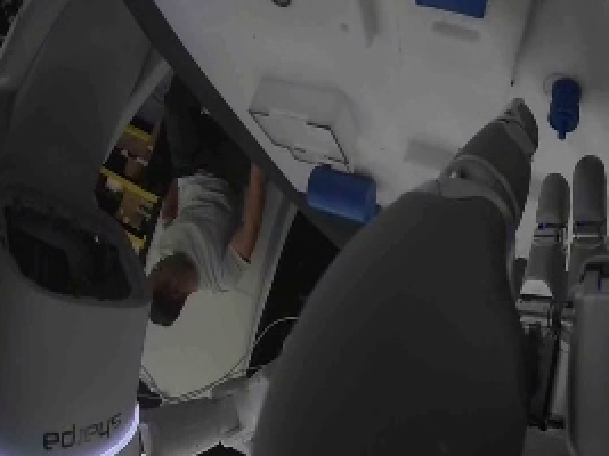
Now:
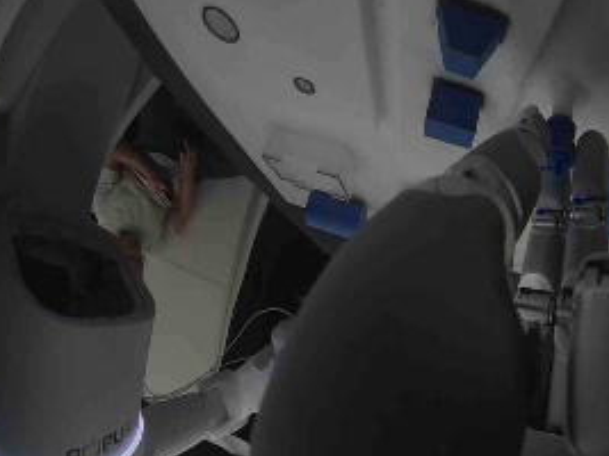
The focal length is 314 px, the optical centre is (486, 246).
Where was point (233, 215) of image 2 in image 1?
[261, 226]
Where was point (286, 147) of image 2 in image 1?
[274, 98]
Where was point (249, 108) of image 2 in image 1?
[234, 54]
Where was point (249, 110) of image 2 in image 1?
[235, 58]
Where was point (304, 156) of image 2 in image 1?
[293, 106]
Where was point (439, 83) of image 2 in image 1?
out of view
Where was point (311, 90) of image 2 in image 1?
out of view
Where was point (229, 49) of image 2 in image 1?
out of view
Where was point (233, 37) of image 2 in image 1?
out of view
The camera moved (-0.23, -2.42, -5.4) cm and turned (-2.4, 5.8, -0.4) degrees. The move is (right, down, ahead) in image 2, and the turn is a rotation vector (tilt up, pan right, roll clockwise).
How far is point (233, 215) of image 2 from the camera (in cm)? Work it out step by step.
In image 1: (261, 226)
Lens distortion: too large to triangulate
Estimated depth ≈ 149.2 cm
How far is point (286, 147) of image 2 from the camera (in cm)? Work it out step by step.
In image 1: (274, 98)
Lens distortion: too large to triangulate
Estimated depth ≈ 20.1 cm
